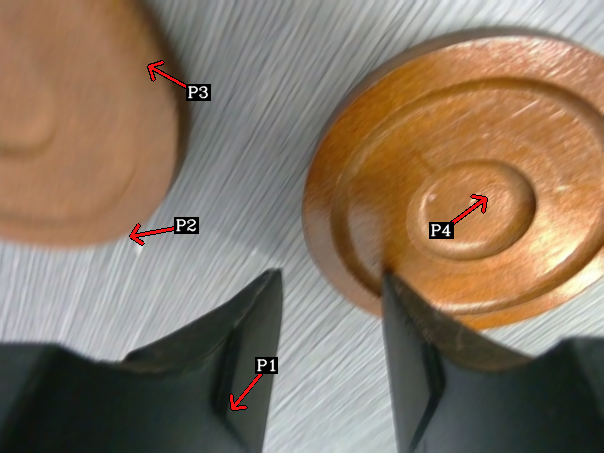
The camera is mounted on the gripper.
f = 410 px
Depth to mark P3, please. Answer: ~111 mm
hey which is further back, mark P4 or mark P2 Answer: mark P2
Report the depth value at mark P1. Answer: ~83 mm
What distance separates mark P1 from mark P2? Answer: ~98 mm
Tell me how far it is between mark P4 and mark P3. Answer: ~106 mm
